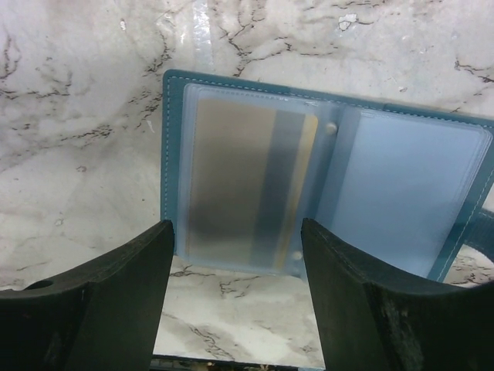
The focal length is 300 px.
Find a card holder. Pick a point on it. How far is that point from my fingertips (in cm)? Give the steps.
Where the fingertips would meet: at (236, 227), depth ~ 14.9 cm
Card holder: at (261, 158), depth ~ 14.2 cm
Ahead = object depth - fingertip depth = 14.2 - 14.9 = -0.7 cm
Right of the fingertips ~ 1.2 cm
Down from the fingertips ~ -3.3 cm
Total distance = sqrt(ahead**2 + right**2 + down**2) = sqrt((-0.7)**2 + 1.2**2 + (-3.3)**2) = 3.6 cm
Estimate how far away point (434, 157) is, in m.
0.135
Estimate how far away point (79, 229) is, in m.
0.188
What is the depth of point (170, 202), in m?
0.165
